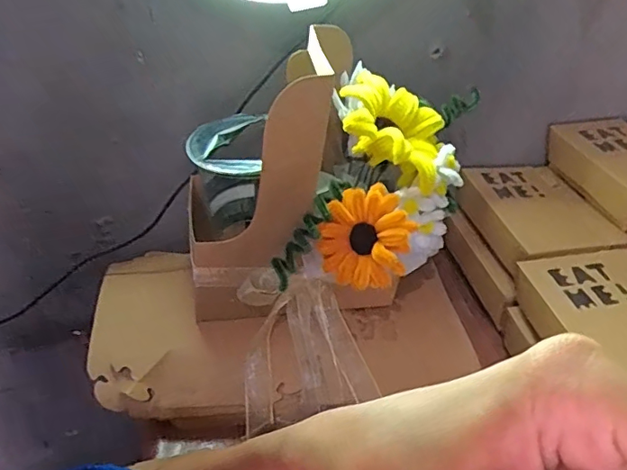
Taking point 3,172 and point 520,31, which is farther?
point 520,31

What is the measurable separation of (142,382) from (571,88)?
0.54 metres

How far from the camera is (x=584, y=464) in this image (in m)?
0.12

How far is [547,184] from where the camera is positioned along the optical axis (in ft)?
1.93

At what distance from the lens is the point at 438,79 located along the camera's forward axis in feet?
1.84

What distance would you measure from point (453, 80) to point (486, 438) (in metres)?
0.50

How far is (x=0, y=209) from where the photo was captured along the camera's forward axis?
0.51 meters

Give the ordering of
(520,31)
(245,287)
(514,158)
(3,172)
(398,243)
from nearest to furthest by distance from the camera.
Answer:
(398,243)
(245,287)
(3,172)
(520,31)
(514,158)

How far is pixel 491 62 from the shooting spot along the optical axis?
558 millimetres

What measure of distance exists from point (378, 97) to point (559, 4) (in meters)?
0.27

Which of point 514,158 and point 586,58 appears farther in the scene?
point 514,158

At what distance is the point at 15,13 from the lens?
0.40 metres

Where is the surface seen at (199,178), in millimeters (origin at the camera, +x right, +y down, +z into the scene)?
(-100, -49, 458)

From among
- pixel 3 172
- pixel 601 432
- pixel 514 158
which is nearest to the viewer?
pixel 601 432

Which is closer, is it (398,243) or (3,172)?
(398,243)

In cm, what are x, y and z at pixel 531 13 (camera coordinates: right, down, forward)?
(22.0, -22.4, 52.9)

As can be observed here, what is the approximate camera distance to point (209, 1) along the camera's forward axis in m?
0.43

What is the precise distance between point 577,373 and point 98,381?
0.39 metres

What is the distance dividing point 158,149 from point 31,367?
0.32m

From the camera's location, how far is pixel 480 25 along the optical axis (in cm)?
52.6

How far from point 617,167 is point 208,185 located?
1.315 feet

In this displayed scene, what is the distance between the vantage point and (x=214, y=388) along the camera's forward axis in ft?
1.41

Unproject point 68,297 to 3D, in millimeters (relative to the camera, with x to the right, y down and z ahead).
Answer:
(-272, 69, 582)
